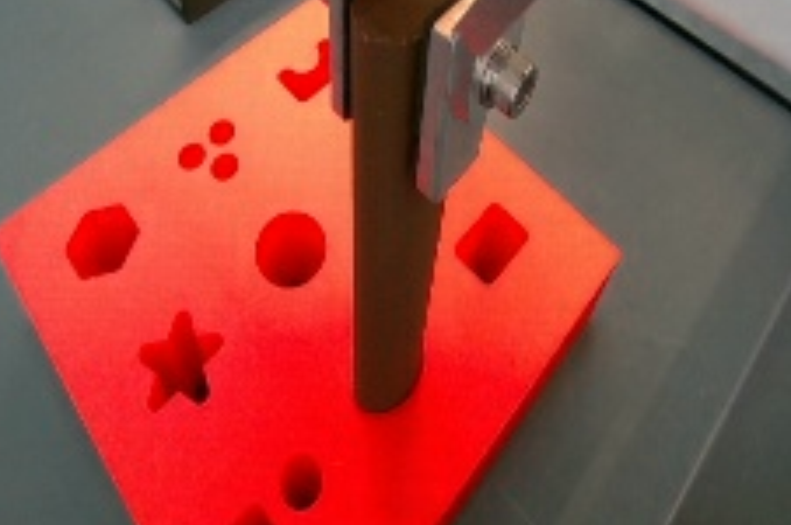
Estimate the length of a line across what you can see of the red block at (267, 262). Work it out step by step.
Physical size ≈ 22.6 cm
Edges: (155, 110), (453, 512)
Size in pixels = sqrt((453 - 155)^2 + (512 - 110)^2) = 500 px
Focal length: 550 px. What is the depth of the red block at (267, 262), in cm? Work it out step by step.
Depth = focal length * physical size / size in pixels = 550 * 22.6 / 500 = 24.9 cm
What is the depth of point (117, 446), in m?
0.224
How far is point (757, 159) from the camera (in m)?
0.370
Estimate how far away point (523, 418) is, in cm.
27.9
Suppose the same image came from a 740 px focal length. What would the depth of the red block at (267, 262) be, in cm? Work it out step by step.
Depth = focal length * physical size / size in pixels = 740 * 22.6 / 500 = 33.4 cm
